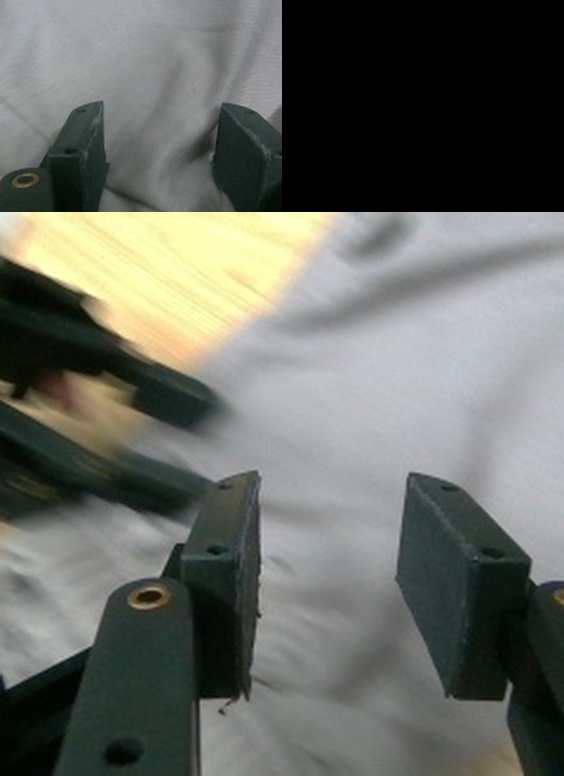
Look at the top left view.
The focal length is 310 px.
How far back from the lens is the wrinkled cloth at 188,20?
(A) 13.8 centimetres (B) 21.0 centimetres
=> A
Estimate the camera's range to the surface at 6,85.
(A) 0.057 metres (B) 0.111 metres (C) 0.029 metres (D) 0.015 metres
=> B
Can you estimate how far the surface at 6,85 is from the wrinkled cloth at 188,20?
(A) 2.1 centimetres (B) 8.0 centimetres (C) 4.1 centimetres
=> B
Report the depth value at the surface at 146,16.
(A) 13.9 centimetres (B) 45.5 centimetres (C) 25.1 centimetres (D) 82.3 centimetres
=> A
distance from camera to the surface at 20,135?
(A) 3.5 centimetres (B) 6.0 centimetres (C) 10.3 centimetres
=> C
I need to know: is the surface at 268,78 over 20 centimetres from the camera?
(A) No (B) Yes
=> A
